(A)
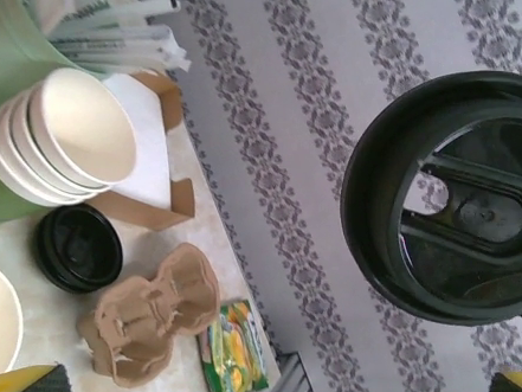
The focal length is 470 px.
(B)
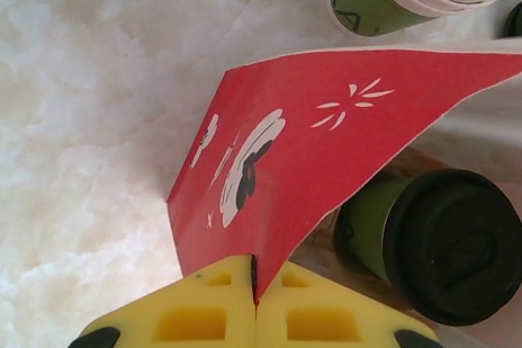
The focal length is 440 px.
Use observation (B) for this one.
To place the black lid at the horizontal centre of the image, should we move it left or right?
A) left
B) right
A
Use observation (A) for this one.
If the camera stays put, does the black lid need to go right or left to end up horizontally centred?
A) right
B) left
A
